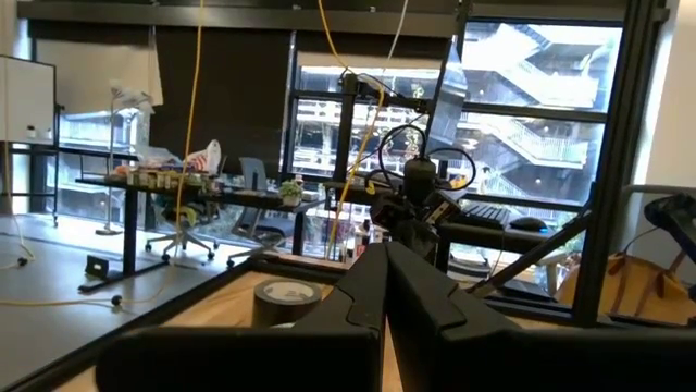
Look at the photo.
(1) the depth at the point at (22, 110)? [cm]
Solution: 384.4
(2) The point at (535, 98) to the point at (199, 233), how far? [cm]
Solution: 370.2
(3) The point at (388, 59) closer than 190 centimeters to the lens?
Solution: nope
